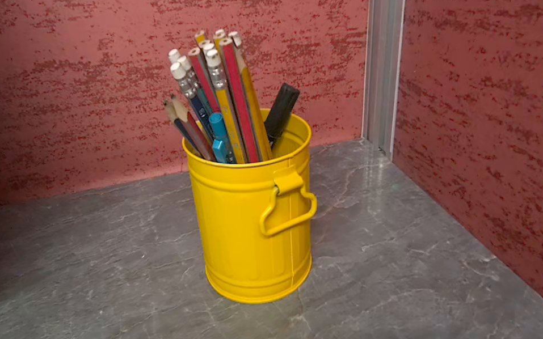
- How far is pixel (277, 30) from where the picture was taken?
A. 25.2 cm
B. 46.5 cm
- B
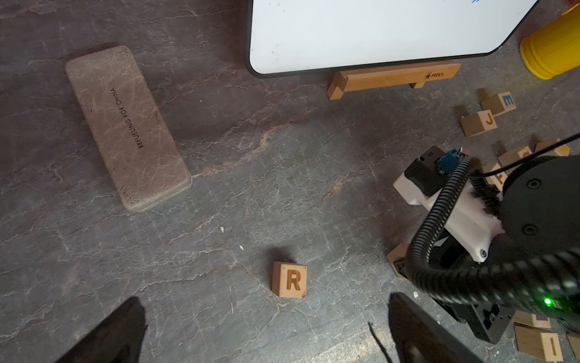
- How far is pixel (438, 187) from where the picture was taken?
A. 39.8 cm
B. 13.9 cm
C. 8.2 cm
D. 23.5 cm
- D
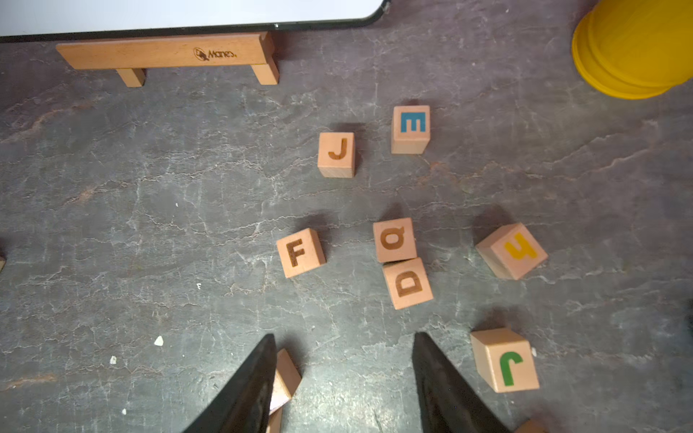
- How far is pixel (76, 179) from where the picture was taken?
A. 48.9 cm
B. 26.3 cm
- B
